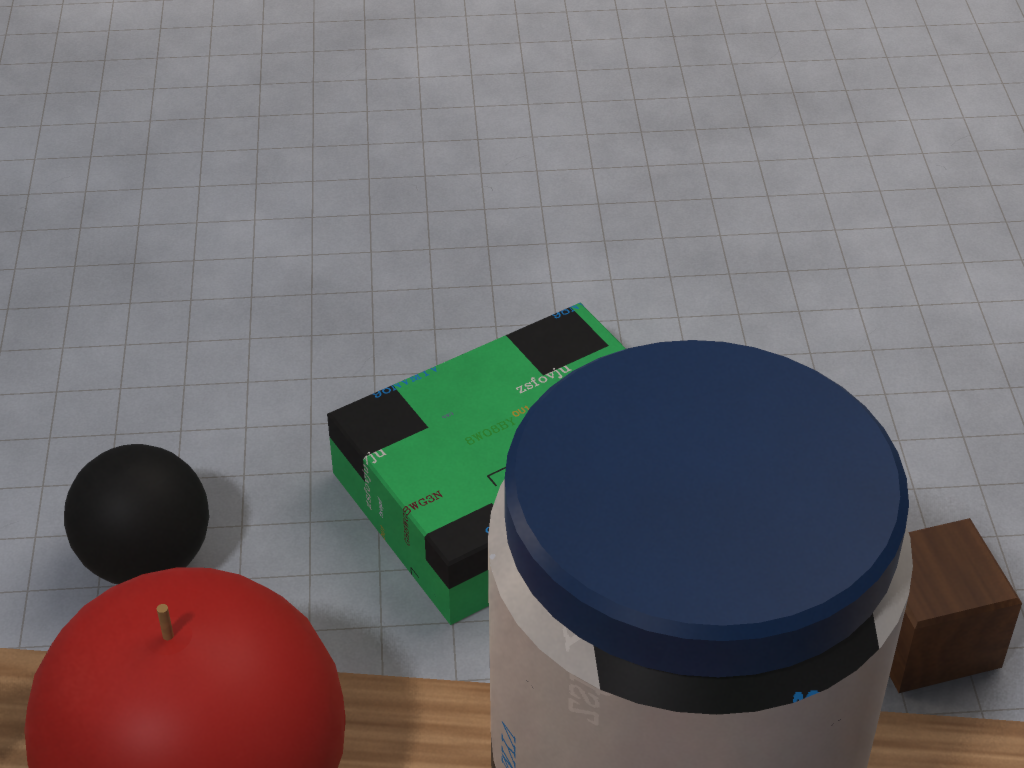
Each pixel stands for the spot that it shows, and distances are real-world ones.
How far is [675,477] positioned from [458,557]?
0.146 m

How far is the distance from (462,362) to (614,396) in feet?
0.581

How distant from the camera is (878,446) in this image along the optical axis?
36.4 centimetres

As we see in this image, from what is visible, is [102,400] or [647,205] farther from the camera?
[647,205]

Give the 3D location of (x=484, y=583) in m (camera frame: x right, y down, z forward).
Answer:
(-0.008, 0.055, 0.507)

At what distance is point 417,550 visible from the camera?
0.510 metres

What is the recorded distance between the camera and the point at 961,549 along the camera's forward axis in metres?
0.491

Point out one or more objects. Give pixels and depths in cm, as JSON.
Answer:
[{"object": "cube", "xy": [953, 609], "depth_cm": 47.7}]

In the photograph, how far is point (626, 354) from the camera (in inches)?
15.05

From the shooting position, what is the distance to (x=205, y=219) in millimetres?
636

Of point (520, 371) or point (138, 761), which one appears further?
point (520, 371)

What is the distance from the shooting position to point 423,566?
0.511m

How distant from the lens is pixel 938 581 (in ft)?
1.586

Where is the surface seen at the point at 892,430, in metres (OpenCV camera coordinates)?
(0.117, 0.014, 0.565)

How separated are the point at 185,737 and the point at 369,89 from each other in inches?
13.38

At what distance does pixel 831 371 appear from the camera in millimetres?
583

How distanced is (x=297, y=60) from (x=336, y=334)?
6.09 inches

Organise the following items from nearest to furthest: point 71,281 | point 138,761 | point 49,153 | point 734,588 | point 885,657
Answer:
point 734,588, point 885,657, point 138,761, point 71,281, point 49,153
